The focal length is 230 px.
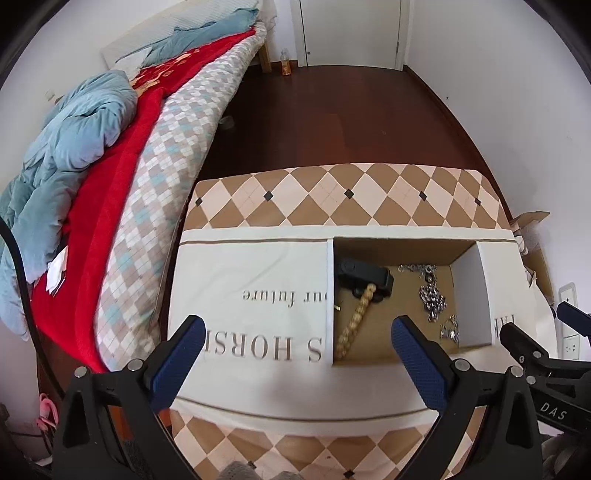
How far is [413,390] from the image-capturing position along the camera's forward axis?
20.5cm

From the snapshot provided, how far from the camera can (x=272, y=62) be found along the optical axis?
1.410 metres

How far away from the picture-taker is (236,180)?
35.6 centimetres

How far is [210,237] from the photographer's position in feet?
1.040

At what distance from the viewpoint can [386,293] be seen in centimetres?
23.8

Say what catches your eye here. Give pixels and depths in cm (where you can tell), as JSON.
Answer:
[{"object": "bed", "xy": [111, 148]}, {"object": "open box", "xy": [469, 295], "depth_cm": 20.9}, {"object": "tan beaded bracelet", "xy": [355, 321]}, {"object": "black strap", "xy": [364, 275], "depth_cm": 21.8}, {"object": "white cloth", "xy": [259, 281], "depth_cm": 28.2}]

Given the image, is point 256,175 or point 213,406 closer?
point 213,406

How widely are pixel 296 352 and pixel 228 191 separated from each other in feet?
0.866

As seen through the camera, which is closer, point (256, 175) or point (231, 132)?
point (256, 175)

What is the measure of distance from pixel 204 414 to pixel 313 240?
0.892 feet

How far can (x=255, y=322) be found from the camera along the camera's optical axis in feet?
0.856

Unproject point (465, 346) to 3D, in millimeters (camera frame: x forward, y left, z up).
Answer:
(198, -201, -115)

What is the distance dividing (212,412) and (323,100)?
150.5cm

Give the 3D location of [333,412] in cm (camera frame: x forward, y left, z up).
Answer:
(20.7, -4.2, -18.3)

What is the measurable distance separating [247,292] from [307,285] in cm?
7.5

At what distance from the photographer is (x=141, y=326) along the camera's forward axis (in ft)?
0.948

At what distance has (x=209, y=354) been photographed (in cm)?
24.8
